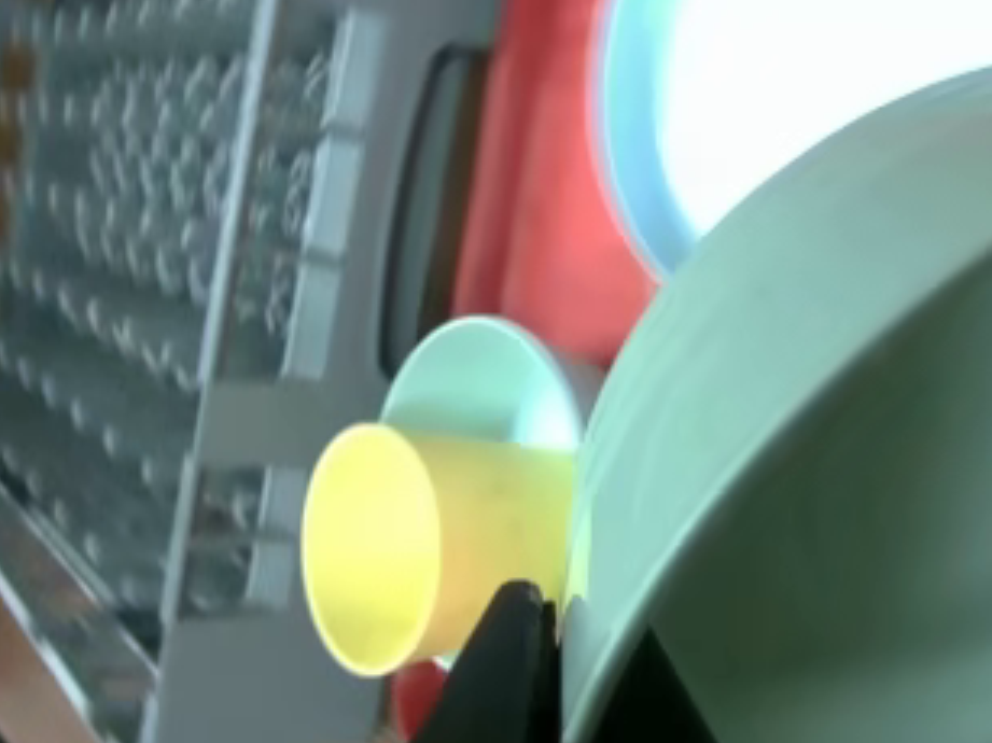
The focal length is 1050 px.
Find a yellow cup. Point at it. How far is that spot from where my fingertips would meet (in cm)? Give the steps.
Where the fingertips would meet: at (559, 631), depth ≈ 9.5 cm
Yellow cup: at (437, 508), depth ≈ 30.0 cm
Forward = object depth − fingertip depth = 30.0 − 9.5 = 20.5 cm
Right of the fingertips ≈ -3.5 cm
Down from the fingertips ≈ 4.0 cm
Distance = √(forward² + right² + down²) = √(20.5² + (-3.5)² + 4.0²) = 21.2 cm
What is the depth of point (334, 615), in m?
0.339
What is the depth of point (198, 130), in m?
0.629
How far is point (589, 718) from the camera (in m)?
0.067
